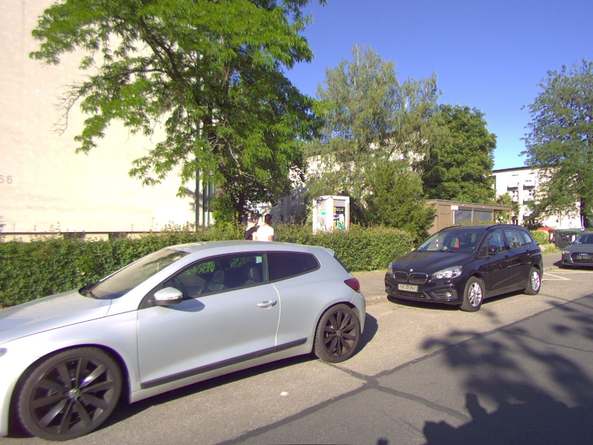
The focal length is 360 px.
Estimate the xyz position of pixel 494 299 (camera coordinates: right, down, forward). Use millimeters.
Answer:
(4253, 1594, 7635)

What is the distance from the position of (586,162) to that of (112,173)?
39.3m

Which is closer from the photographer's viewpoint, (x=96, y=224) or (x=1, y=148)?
(x=1, y=148)

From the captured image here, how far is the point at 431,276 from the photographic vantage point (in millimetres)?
6647

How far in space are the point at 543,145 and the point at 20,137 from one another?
4184 centimetres

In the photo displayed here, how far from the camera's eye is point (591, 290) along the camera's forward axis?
8565 mm

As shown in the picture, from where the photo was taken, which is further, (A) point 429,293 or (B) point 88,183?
(B) point 88,183

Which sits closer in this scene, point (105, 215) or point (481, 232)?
point (481, 232)

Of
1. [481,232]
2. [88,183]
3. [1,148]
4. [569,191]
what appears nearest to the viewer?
[481,232]

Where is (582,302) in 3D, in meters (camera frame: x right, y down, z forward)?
(5.98, 1.60, 7.35)

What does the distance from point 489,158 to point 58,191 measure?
1396 inches

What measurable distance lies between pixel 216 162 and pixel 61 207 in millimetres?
7784

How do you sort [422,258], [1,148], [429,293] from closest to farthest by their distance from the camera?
[429,293]
[422,258]
[1,148]

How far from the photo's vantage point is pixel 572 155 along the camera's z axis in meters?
33.2

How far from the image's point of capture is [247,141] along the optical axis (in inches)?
425

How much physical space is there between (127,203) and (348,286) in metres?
15.2

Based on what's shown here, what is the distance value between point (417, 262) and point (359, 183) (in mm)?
21899

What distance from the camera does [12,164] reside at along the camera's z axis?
14.6m

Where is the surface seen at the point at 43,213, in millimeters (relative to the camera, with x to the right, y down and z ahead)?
(-10140, -346, 15182)

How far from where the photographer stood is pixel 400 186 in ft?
72.9

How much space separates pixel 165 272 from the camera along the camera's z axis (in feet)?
11.0

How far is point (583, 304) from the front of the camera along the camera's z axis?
22.9ft

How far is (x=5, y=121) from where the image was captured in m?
14.5
